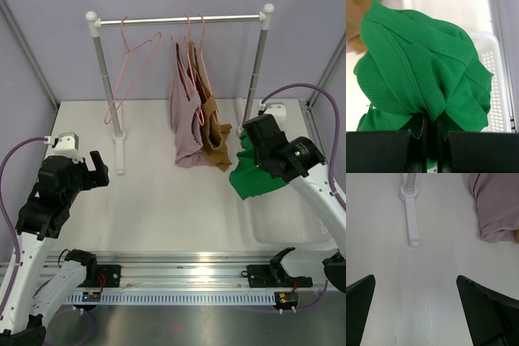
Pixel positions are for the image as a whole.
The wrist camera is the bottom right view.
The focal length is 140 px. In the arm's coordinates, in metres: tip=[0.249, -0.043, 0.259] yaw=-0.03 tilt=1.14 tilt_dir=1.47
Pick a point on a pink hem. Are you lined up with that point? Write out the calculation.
Pink hem: at (501, 205)
Spot straight below the gripper: (404, 291)
Gap right in the picture ≈ 0.258 m
Gap up in the picture ≈ 0.236 m
Picture right, in the arm's axes = (cos(yaw), sin(yaw)) = (cos(-0.03), sin(-0.03)) = (1.000, -0.030)
Picture up, in the arm's axes = (-sin(yaw), cos(yaw)) = (0.030, 1.000)
Move = gap right × picture right + gap up × picture up = 0.258 × (1.000, -0.030) + 0.236 × (0.030, 1.000) = (0.265, 0.228) m
New position = tip + move = (0.249, -0.043) + (0.265, 0.228) = (0.514, 0.185) m
Length of the move = √(0.265² + 0.228²) = 0.350 m
Lined up (within 0.02 m)? 0.350 ≥ 0.02, so no
